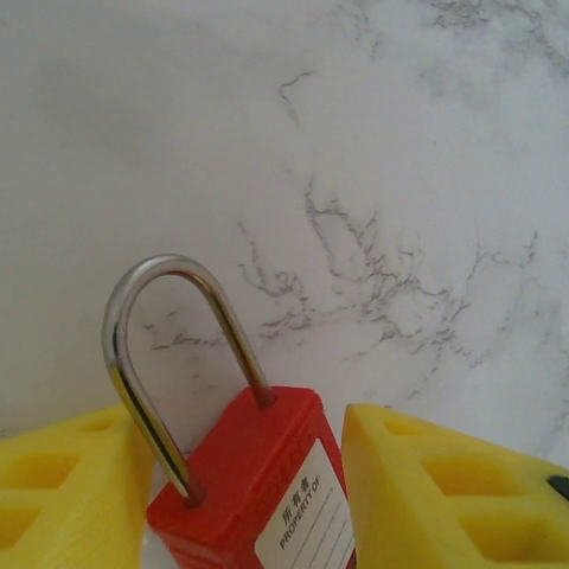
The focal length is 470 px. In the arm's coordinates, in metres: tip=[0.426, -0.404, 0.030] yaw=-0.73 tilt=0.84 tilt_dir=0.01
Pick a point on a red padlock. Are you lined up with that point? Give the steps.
Red padlock: pixel (259, 475)
Where the gripper would land if it went straight down: (249, 427)
Error right in the picture: about -0.004 m
Error up in the picture: about -0.006 m
Picture right, in the arm's axes = (cos(yaw), sin(yaw)) = (cos(-0.73), sin(-0.73)) = (0.745, -0.667)
Picture up, in the arm's axes = (-sin(yaw), cos(yaw)) = (0.667, 0.745)
Move = error right * picture right + error up * picture up = -0.004 * (0.745, -0.667) + (-0.006) * (0.667, 0.745) = (-0.007, -0.002) m
Target = tip + move = (0.426, -0.404) + (-0.007, -0.002) = (0.419, -0.406) m
Length of the move = sqrt((-0.007)^2 + (-0.002)^2) = 0.007 m
Lined up (within 0.02 m)? 0.007 < 0.02, so yes
